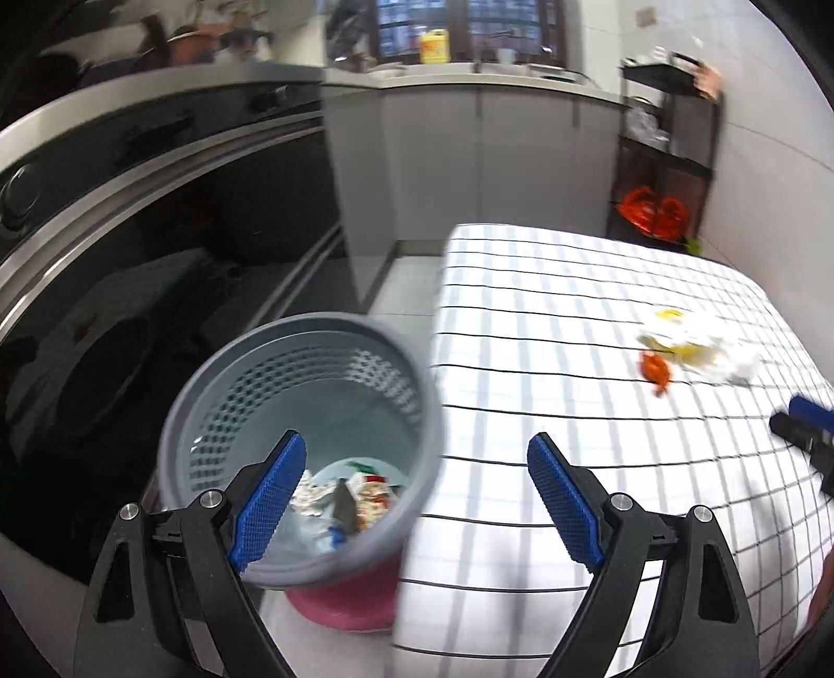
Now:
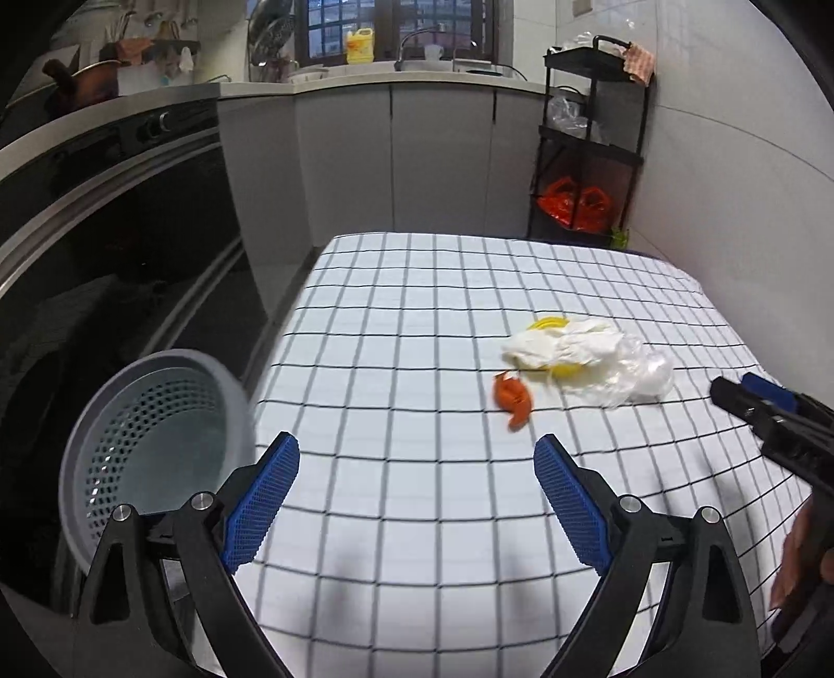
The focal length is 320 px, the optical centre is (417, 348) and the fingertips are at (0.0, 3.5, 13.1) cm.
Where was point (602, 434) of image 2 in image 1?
[714, 405]
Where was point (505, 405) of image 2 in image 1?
[649, 376]
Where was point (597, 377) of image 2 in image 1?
[708, 359]
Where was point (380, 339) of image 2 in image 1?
[536, 316]
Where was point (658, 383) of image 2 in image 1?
[749, 368]
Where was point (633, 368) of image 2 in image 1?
[732, 354]
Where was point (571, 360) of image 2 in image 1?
[694, 341]
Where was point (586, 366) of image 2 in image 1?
[704, 348]
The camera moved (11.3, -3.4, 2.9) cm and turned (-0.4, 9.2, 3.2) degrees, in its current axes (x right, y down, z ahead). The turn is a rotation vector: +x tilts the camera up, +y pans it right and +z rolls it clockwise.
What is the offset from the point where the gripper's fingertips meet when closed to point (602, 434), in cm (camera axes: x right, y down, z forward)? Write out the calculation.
Same point in image 1: (714, 405)
Lens distortion: large, but it mostly cancels out here
Without the rotation = (714, 405) rotated by (0.4, -9.2, -3.2) degrees = (632, 383)
Shift in y = 383 − 434 = -51 px
Pixels from centre = 383 − 348 = 35 px
Depth = (focal length × move down − pixels from centre × move ahead) / shift = (320 × (-3.4) − 35 × 2.9) / (-51) = (-1088 − 101.5) / (-51) = -1189.5 / (-51) = 23.3 cm
Right of the camera ≈ 15.7 cm
Down from the camera ≈ 7.2 cm
From the fingertips = (right, down, depth) − fingertips = (15.7, 7.2, 23.3) − (0.0, 3.5, 13.1) = (15.7, 3.7, 10.2) cm
Between the fingers? no
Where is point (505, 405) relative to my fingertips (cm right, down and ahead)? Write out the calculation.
Same point in image 1: (649, 376)
Lens distortion: too large to triangulate
Estimated depth ≈ 25.7 cm
Right of the camera ≈ 7.4 cm
Down from the camera ≈ 4.7 cm
From the fingertips = (right, down, depth) − fingertips = (7.4, 4.7, 25.7) − (0.0, 3.5, 13.1) = (7.4, 1.2, 12.6) cm
Between the fingers? no
